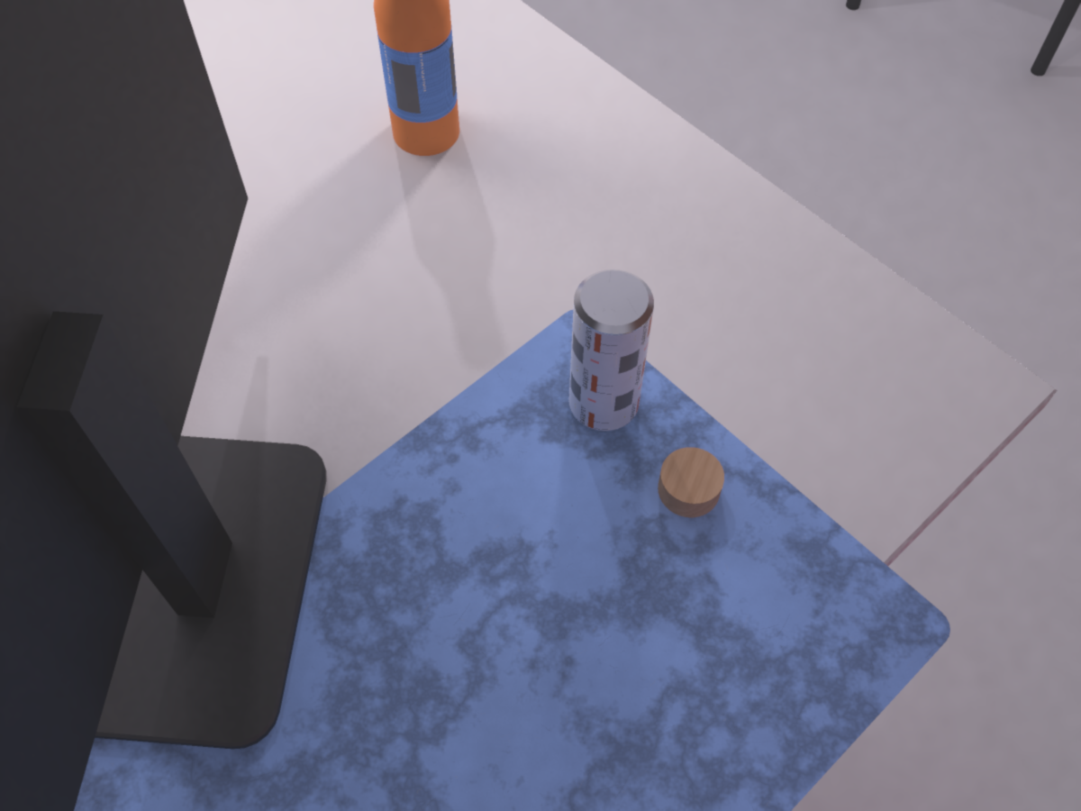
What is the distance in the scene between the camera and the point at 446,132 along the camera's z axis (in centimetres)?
96.4

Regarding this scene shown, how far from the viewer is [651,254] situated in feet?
3.022

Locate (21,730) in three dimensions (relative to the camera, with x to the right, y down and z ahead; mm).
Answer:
(-254, 159, 544)

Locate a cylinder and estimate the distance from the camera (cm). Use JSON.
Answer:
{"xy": [690, 482], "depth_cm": 78.4}

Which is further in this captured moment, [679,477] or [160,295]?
[679,477]

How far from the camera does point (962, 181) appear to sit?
1996mm

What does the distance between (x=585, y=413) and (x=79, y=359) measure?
0.382 meters

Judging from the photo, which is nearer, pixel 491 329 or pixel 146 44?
pixel 146 44

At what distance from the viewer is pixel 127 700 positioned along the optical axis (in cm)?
71.6

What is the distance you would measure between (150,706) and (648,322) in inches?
15.98

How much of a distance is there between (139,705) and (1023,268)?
1.656 metres

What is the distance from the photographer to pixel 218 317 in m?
0.886

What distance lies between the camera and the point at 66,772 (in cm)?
59.7

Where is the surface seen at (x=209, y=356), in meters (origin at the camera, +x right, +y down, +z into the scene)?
(-0.258, -0.038, 0.867)

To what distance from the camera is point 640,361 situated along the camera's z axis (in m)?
0.765

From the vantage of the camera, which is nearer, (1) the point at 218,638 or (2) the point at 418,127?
(1) the point at 218,638

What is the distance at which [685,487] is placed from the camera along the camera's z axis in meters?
0.783

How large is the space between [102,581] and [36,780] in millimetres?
111
